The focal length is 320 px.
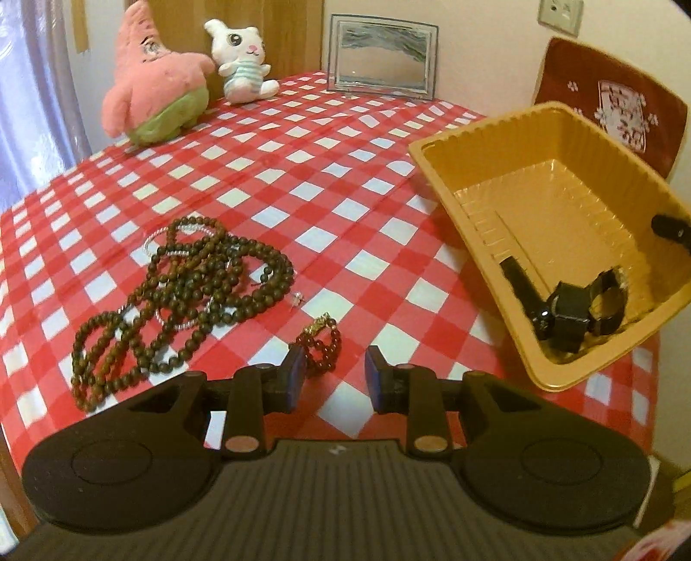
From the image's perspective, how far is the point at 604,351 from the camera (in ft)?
0.431

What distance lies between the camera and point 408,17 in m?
0.534

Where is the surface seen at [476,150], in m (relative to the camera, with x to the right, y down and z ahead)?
(0.152, -0.134, 0.309)

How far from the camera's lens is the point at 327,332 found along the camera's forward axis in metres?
0.214

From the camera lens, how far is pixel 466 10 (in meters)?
0.452

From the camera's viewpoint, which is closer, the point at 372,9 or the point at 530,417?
the point at 530,417

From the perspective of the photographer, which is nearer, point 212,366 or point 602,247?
point 212,366

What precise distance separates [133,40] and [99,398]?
1.599 ft

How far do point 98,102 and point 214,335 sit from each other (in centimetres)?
91.5

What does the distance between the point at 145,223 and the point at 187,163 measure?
0.130 metres

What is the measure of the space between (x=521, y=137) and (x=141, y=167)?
48.7 centimetres

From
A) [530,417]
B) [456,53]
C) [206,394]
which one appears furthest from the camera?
[456,53]

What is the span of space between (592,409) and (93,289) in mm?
413

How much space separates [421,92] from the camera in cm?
56.7

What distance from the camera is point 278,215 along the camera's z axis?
0.990 ft

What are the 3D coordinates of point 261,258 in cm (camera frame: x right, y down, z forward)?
(-6.1, -1.2, 25.6)

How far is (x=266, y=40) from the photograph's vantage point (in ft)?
1.861

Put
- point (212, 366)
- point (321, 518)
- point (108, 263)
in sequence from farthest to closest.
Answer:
point (108, 263)
point (212, 366)
point (321, 518)

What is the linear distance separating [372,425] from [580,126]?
1.175ft

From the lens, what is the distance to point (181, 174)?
356 mm

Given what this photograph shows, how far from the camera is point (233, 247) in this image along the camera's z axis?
0.262 m

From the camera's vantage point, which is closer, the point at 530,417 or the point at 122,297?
the point at 530,417

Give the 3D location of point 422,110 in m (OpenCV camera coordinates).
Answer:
(0.161, -0.308, 0.540)
